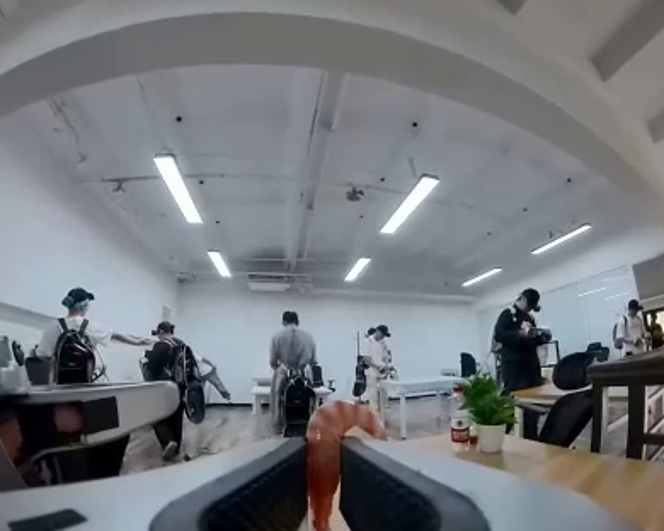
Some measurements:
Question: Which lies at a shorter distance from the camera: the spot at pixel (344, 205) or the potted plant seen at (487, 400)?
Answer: the potted plant seen at (487, 400)

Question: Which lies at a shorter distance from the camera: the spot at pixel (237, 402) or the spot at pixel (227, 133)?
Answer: the spot at pixel (227, 133)

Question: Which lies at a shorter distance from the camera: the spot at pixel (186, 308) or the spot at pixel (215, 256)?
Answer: the spot at pixel (215, 256)

